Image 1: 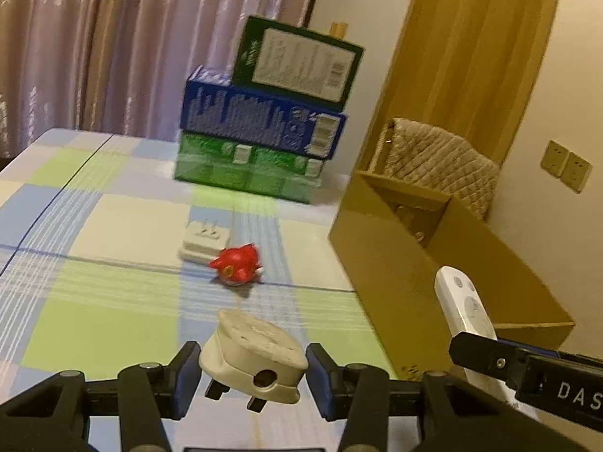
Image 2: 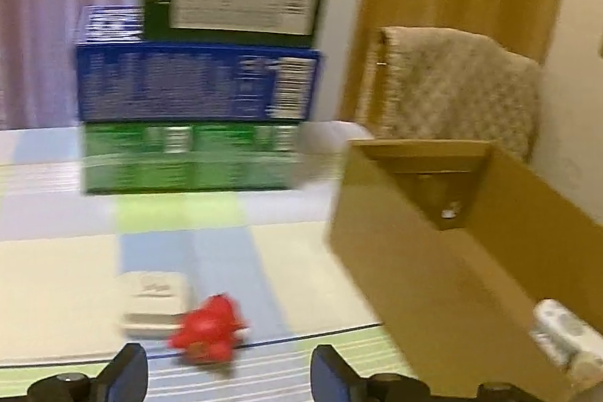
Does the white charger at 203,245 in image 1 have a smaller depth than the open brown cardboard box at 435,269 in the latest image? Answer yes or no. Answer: no
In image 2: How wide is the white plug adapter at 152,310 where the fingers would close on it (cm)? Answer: 6.1 cm
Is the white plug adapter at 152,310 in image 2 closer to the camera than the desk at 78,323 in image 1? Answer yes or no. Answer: no
